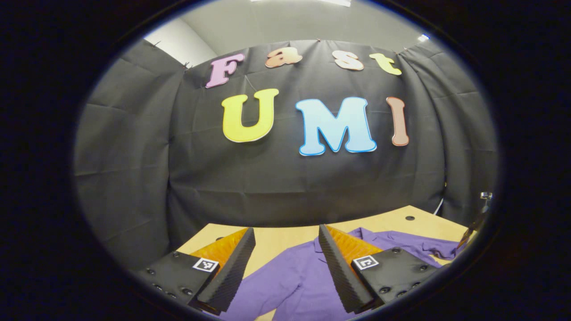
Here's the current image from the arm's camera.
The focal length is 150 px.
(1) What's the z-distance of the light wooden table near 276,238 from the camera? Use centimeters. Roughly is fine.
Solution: 55 cm
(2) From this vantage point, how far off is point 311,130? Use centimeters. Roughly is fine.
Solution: 71 cm
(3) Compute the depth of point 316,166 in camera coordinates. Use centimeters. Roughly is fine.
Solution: 70 cm
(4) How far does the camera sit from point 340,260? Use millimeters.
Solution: 71 mm
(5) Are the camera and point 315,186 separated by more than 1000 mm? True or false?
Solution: false
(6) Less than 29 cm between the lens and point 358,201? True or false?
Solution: false
